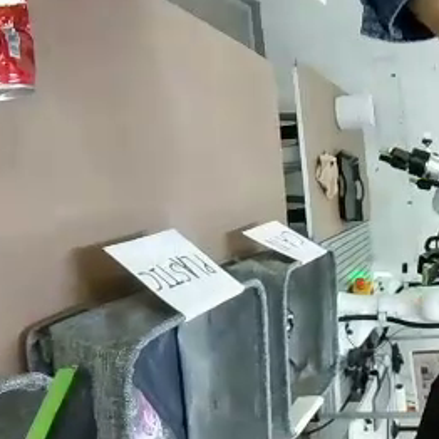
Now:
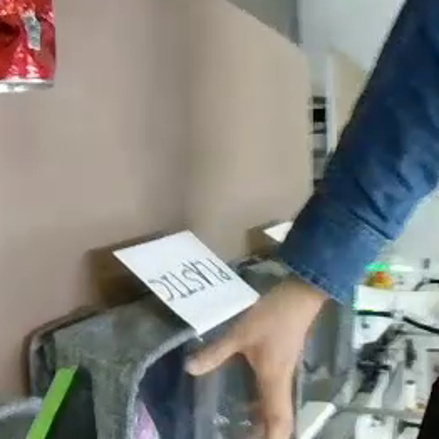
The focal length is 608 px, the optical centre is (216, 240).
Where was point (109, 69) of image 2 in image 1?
[84, 79]
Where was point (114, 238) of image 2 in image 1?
[101, 237]
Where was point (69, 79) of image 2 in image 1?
[48, 90]
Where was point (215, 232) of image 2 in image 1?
[196, 233]
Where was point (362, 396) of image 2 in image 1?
[353, 404]
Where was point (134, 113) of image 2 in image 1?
[110, 119]
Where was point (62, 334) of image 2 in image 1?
[58, 327]
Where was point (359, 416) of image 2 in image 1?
[352, 421]
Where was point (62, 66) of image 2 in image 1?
[40, 76]
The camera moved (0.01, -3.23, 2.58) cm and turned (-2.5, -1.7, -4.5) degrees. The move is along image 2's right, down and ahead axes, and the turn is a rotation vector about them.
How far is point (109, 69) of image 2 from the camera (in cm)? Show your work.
Same point in image 1: (84, 79)
Lens distortion: too large to triangulate
Estimated depth ≈ 52.2 cm
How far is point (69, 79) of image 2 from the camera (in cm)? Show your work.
Same point in image 1: (48, 90)
Lens distortion: too large to triangulate
Estimated depth ≈ 47.3 cm
